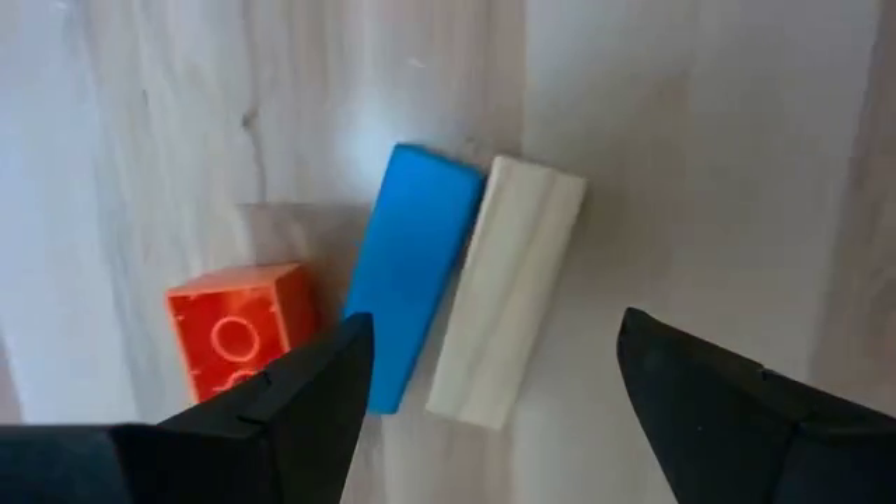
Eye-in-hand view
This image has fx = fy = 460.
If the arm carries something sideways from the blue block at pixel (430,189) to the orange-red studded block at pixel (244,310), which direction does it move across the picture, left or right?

Left

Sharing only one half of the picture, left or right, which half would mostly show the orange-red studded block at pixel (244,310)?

Left

